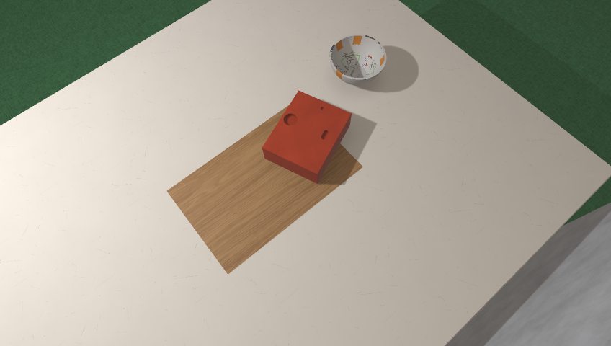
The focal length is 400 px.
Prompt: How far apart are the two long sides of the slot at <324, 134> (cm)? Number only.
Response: 1

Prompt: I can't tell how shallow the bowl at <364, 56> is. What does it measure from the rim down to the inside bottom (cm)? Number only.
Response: 6

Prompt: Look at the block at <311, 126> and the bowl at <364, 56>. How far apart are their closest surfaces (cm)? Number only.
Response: 7

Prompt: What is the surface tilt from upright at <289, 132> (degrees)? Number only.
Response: 90

